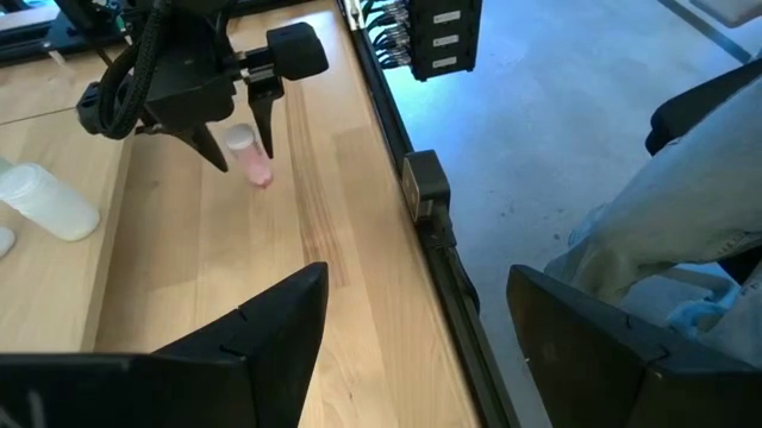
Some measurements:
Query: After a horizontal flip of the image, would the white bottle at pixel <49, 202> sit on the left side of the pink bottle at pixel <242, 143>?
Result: No.
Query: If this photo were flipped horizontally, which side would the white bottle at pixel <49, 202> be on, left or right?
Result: Right.
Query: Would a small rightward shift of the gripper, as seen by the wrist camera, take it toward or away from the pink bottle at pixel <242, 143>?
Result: Away from.
